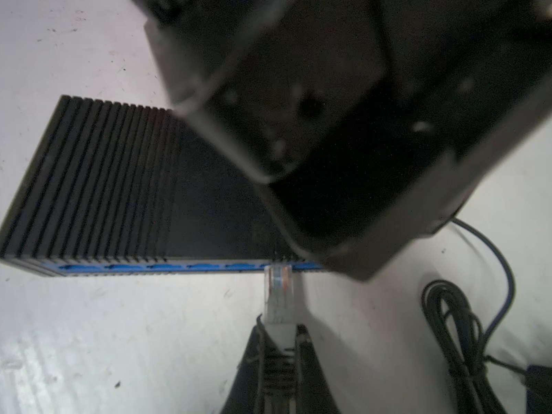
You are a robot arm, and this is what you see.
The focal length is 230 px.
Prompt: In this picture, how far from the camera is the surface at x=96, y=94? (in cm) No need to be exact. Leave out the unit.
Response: 13

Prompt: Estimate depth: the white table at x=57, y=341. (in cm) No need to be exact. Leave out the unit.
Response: 9

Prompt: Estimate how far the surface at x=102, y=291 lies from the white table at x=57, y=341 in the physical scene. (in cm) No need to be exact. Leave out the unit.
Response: 2

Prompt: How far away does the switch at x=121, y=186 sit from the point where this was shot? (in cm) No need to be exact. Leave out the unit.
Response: 9

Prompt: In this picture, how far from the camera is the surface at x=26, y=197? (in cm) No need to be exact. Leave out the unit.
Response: 8

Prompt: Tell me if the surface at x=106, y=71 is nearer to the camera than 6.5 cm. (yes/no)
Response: No.

